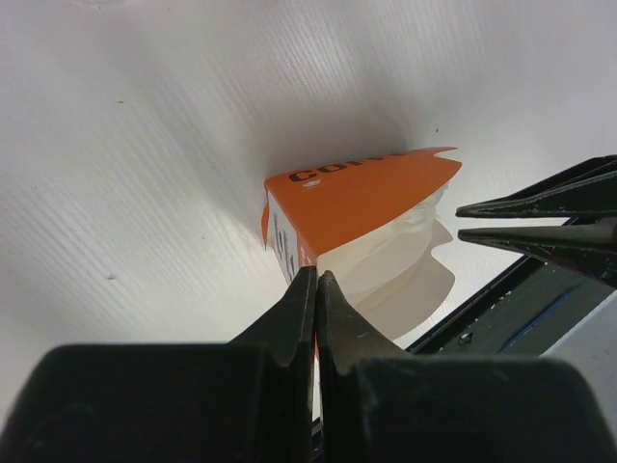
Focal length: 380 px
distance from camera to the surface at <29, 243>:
0.214 m.
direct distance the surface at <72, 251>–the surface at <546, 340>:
0.483 m.
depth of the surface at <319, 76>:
0.246 m.
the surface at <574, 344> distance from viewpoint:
0.466 m.
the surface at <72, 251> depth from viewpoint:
0.224 m.
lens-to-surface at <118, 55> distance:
0.201 m.
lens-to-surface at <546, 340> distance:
0.437 m.
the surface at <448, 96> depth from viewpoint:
0.288 m.
